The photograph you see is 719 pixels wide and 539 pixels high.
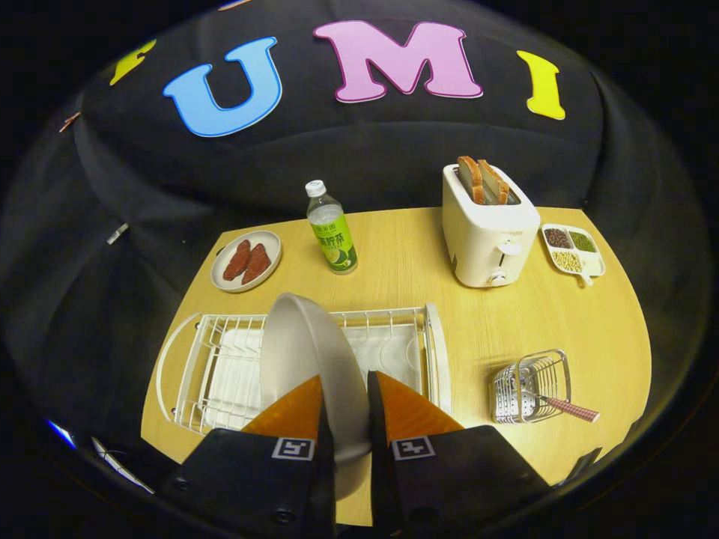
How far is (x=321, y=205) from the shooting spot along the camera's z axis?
36.8 cm

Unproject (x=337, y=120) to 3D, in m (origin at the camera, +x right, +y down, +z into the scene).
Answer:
(-0.046, -0.376, 0.444)

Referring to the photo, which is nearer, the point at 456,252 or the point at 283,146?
the point at 456,252

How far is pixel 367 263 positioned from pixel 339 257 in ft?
0.236

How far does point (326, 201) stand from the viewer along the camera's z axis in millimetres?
370

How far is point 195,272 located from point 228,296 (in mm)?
503

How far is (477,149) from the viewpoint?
48.8 centimetres

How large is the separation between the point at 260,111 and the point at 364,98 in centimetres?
23.0

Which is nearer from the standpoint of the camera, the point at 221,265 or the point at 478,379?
the point at 478,379

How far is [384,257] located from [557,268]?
37.8 centimetres

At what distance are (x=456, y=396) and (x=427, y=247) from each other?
13.13 inches

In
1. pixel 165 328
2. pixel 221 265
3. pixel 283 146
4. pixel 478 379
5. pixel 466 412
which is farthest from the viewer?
pixel 165 328

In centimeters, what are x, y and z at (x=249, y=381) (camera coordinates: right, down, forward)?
(-18.6, 21.4, 34.1)

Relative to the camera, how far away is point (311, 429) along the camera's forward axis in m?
0.077

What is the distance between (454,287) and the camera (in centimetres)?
41.7

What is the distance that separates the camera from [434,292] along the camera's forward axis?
1.374 feet

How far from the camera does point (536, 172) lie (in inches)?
20.21

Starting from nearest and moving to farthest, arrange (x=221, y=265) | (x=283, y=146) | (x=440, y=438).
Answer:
1. (x=440, y=438)
2. (x=283, y=146)
3. (x=221, y=265)

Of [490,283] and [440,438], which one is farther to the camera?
[490,283]

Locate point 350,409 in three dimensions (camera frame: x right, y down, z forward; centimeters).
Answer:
(-0.4, 7.0, 9.1)

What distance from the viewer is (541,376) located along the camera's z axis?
242 millimetres

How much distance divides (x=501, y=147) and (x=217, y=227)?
2.883 ft

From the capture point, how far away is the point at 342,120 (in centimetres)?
44.3
